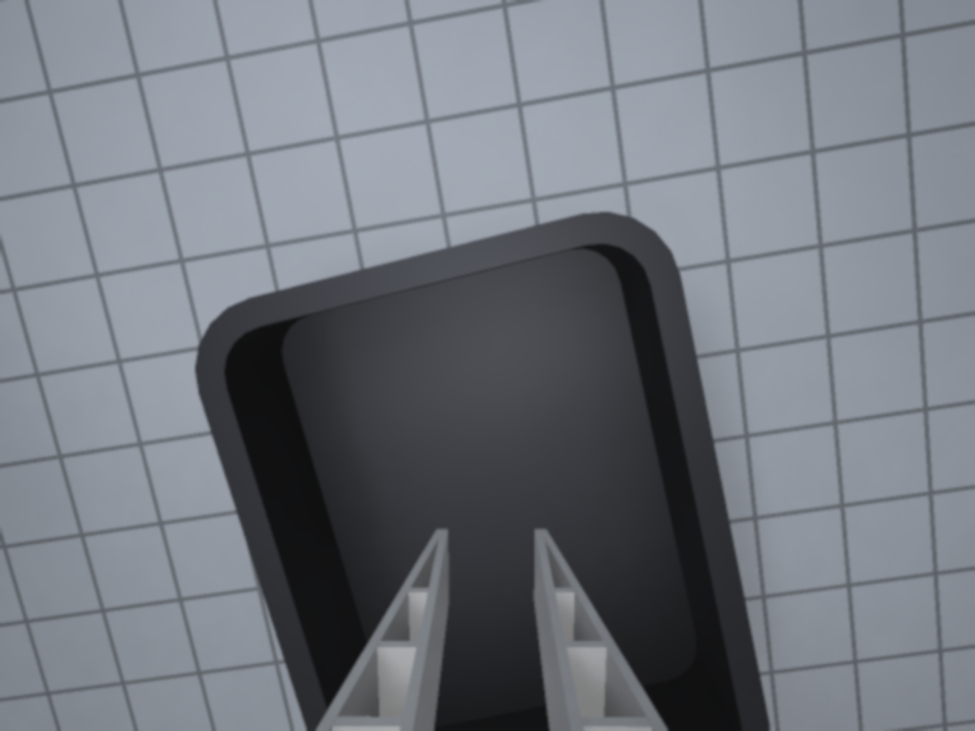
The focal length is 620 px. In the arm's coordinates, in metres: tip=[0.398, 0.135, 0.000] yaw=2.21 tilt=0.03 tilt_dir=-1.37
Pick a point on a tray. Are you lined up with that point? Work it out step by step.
Tray: at (488, 460)
Where the gripper would land: (496, 472)
Offset right in the image ≈ -0.003 m
Offset up in the image ≈ 0.003 m
Image right, in the arm's axes = (cos(yaw), sin(yaw)) = (cos(2.21), sin(2.21)) = (-0.597, 0.803)
Image up, in the arm's axes = (-sin(yaw), cos(yaw)) = (-0.803, -0.597)
Move = offset right · image right + offset up · image up = -0.003 · (-0.597, 0.803) + 0.003 · (-0.803, -0.597) = (-0.001, -0.004) m
Target = tip + move = (0.398, 0.135) + (-0.001, -0.004) = (0.397, 0.131) m
Distance to move = √((-0.001)² + (-0.004)²) = 0.004 m
Lined up (within 0.02 m)? 0.004 < 0.02, so yes
